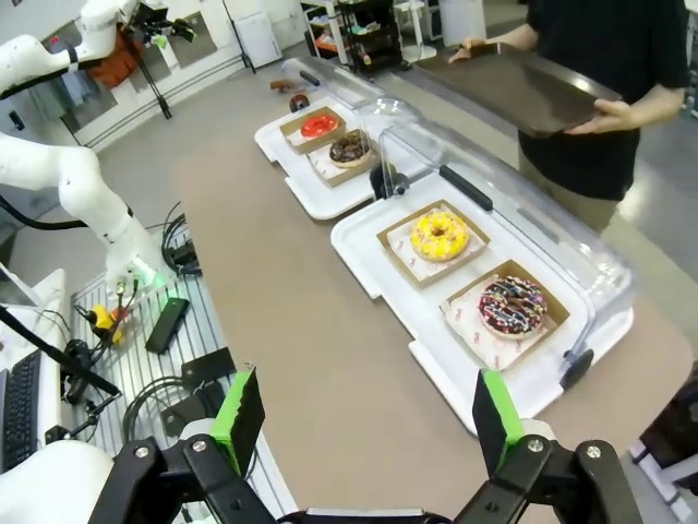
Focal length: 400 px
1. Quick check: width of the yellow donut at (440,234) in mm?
~93 mm
